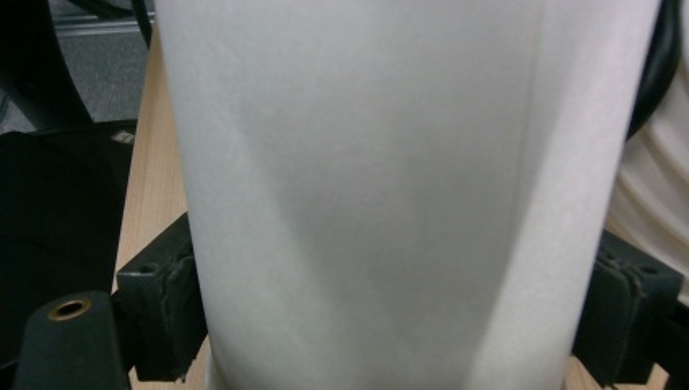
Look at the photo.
i need the depth for point (429, 137)
Give it in metres. Digits only.

0.04

Work out whether point (173, 205) or point (684, 176) is the more distant one.

point (173, 205)

Can you tell how far point (160, 96) is from the camera in metres? Digits only.

0.23

Work out how far point (593, 342) is from the camera's viewpoint. Give it in metres. Digits only.

0.07

How far do you reckon point (173, 205) is from point (160, 96) in metres? Digits only.

0.08

